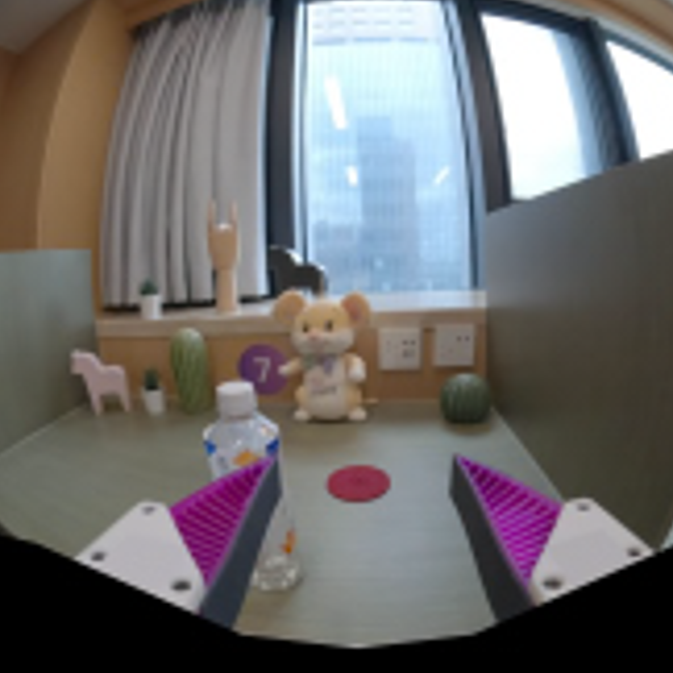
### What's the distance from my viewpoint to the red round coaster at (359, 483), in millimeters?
494mm

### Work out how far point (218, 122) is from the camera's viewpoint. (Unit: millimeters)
1016mm

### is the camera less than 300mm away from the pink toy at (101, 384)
no

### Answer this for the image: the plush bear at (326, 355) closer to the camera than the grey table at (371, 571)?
no

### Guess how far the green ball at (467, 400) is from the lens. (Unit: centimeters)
63.8cm

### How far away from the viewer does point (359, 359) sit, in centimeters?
71.8cm

